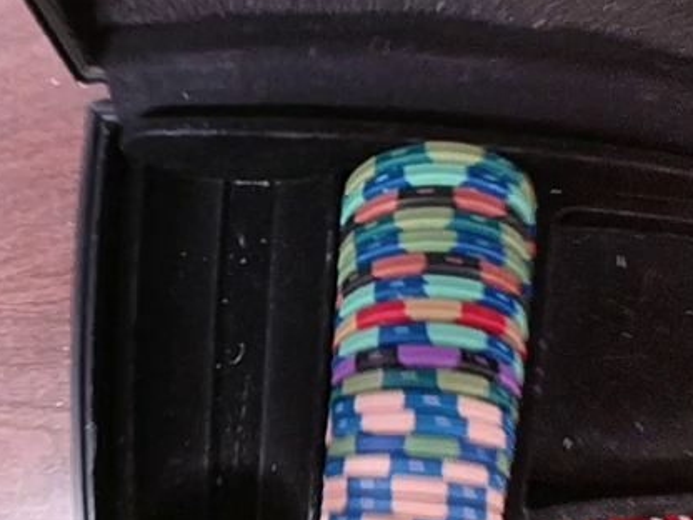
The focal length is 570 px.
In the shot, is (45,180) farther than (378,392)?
Yes

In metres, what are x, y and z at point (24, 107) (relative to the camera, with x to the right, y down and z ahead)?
(-0.094, -0.046, 0.144)

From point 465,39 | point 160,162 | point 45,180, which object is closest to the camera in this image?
point 465,39

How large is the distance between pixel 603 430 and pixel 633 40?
0.307 feet

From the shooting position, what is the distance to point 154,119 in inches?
4.02

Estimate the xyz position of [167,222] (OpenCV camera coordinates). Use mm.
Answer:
(-42, -9, 127)

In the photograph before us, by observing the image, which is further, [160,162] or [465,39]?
[160,162]

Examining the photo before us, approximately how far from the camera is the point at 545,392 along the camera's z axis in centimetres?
13.2

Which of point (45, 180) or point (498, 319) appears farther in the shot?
point (45, 180)

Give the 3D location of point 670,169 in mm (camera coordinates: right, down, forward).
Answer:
(65, -19, 100)

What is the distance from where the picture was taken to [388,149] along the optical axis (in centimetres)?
10.4

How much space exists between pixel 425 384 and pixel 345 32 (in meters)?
0.065

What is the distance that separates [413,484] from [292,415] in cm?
4.2

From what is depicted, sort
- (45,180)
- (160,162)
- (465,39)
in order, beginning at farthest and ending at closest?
(45,180), (160,162), (465,39)

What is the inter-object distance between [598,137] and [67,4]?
0.101m

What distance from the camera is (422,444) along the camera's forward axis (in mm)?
99

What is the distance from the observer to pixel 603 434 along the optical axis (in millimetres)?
131

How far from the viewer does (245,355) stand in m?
0.135

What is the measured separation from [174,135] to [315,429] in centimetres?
7.4

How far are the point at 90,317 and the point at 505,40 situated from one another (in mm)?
99

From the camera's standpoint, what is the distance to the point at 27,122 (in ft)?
0.472

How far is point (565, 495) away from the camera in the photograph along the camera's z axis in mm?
130

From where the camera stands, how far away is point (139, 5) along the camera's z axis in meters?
0.090
